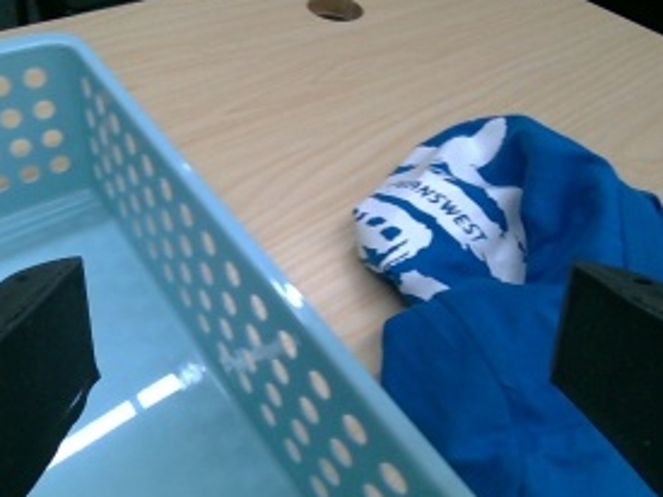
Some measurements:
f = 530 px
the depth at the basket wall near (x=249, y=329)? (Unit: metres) 0.170 m
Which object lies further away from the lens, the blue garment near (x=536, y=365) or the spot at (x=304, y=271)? the spot at (x=304, y=271)
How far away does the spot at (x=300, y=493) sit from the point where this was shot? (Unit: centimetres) 18.6 cm
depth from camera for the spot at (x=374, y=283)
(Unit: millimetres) 263 mm
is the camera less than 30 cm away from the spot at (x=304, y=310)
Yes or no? yes
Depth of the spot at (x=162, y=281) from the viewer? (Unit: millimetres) 229 mm
